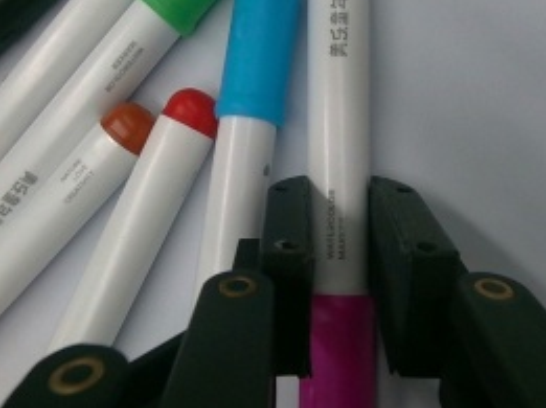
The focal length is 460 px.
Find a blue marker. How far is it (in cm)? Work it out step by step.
Pixel: (252, 97)
Endpoints: (215, 111), (279, 121)
Apparent size = sqrt((279 - 215)^2 + (121 - 111)^2) = 65 px
Real size: about 1.6 cm
Distance = focal length * real size / apparent size = 460 * 1.6 / 65 = 11.3 cm
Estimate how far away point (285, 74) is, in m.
0.115
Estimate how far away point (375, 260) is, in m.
0.085
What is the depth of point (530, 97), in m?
0.108
